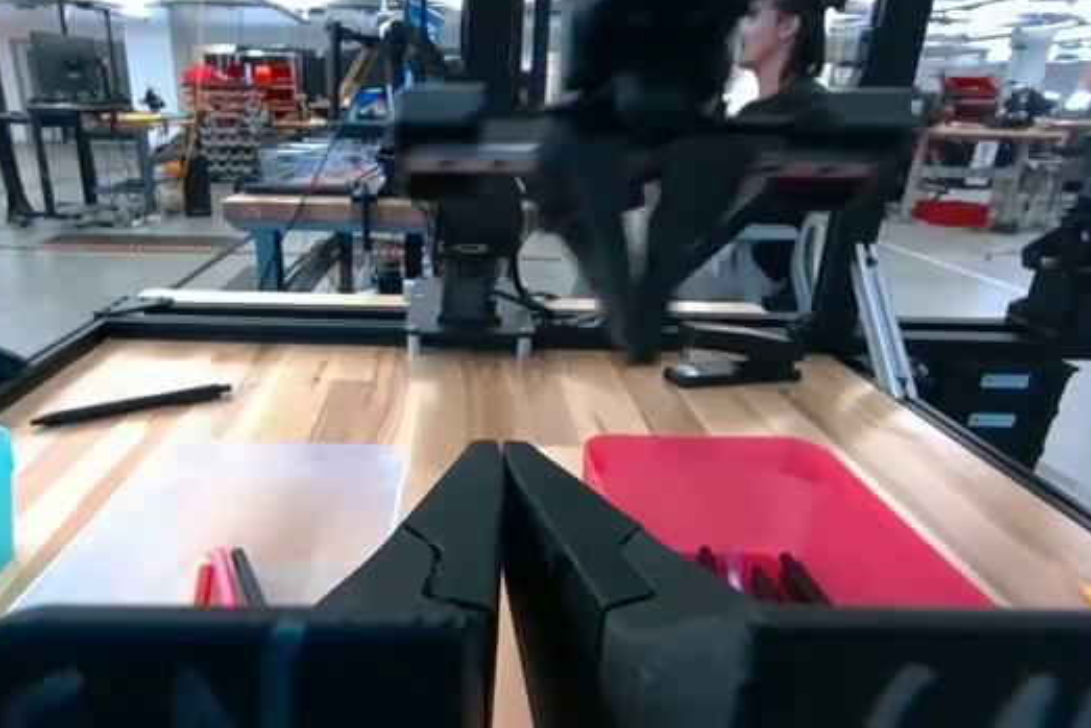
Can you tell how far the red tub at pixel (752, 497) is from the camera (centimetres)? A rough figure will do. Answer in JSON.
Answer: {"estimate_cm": 36}
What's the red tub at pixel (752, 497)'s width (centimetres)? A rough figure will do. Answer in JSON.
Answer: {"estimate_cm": 7}
